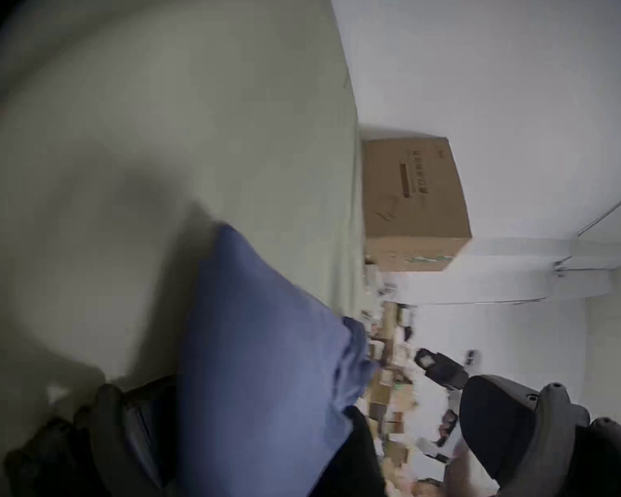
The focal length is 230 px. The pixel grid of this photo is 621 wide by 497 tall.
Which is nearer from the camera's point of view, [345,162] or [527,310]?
[345,162]

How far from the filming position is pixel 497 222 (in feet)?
5.450

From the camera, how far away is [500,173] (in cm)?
113.6

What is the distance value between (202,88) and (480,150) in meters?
1.486

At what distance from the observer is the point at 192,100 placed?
0.244ft

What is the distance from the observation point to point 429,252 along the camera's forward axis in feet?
3.332

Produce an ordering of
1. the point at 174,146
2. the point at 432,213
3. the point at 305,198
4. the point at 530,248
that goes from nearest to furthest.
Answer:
1. the point at 174,146
2. the point at 305,198
3. the point at 432,213
4. the point at 530,248

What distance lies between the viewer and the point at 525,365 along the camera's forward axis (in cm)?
211.3

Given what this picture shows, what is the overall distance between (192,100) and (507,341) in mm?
3985

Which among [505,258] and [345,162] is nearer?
[345,162]

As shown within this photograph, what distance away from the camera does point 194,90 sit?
0.243 feet

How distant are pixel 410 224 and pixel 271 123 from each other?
2.960 feet

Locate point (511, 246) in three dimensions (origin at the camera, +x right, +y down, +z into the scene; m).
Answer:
(2.256, -0.089, 1.950)

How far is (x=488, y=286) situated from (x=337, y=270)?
3.305m

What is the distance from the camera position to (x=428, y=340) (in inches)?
108.92

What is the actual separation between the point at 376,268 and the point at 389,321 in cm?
84.4

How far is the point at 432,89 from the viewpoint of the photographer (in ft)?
2.566

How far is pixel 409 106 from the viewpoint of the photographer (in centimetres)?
90.8

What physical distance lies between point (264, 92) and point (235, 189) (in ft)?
0.264

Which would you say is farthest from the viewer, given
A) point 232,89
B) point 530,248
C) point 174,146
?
point 530,248

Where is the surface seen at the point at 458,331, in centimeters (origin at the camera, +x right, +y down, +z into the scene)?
(209.9, 115.5, 267.5)

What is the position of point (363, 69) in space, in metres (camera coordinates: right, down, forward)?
(0.198, -0.757, 0.766)

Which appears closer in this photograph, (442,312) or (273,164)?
(273,164)
